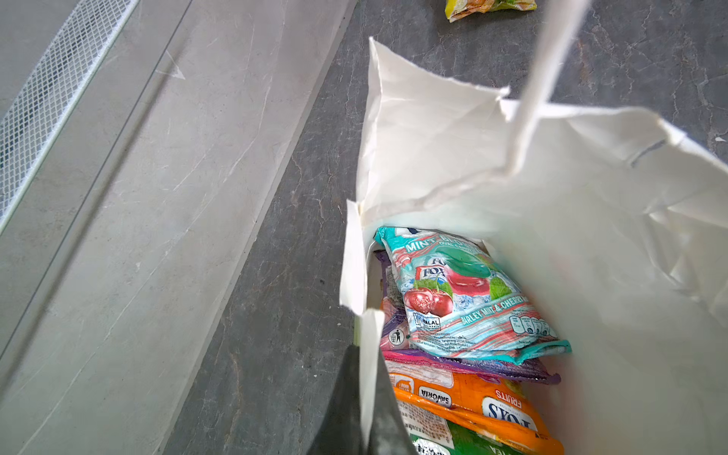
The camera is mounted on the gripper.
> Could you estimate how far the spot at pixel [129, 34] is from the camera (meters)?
Approx. 0.303 meters.
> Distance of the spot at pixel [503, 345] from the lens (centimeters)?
Approx. 18.2 centimeters.
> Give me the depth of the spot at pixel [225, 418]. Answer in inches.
Approx. 15.7 inches.
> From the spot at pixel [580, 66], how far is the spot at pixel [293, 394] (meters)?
Approx. 0.568 meters.
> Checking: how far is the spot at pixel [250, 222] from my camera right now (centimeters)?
Approx. 49.2 centimeters.
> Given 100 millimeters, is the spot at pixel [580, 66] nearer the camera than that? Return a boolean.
False
